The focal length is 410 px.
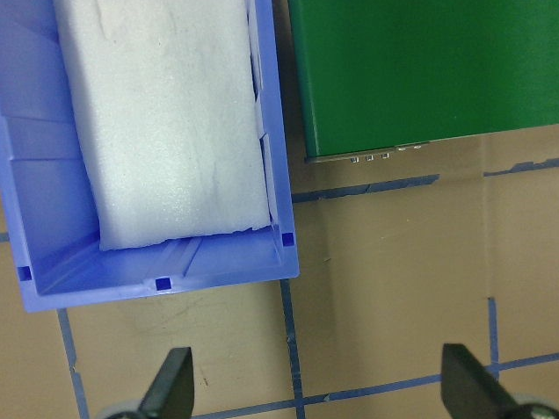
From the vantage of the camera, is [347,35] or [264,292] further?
[264,292]

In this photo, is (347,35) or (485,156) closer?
(347,35)

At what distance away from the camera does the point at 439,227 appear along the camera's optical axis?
1.503 ft

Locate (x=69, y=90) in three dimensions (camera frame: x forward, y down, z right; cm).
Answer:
(38.0, -11.0, -19.5)

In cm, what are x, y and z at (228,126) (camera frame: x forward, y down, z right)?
(38.9, -8.0, -4.8)

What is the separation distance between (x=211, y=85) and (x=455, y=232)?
12.18 inches

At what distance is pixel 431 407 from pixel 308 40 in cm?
43.8

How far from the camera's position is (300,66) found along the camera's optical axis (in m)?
0.357

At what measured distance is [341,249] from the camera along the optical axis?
45.3cm

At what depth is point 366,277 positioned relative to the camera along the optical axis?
460mm

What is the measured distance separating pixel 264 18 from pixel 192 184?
6.78 inches

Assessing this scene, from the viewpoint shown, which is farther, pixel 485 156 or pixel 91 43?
pixel 485 156

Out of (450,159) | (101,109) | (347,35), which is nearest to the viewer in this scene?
(347,35)

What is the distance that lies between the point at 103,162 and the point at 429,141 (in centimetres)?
30.2

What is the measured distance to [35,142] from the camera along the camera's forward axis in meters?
0.314

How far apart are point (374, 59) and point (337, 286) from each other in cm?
24.2

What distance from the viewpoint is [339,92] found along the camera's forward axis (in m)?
0.355

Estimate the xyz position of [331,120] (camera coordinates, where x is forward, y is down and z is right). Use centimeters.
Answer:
(35.8, -7.8, 4.6)

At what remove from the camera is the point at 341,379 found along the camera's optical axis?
474mm

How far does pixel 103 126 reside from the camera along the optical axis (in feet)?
1.245

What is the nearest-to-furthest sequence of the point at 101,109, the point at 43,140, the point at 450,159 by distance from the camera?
the point at 43,140 → the point at 101,109 → the point at 450,159

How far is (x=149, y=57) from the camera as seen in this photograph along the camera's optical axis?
375 mm

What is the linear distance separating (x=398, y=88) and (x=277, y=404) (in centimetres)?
36.8
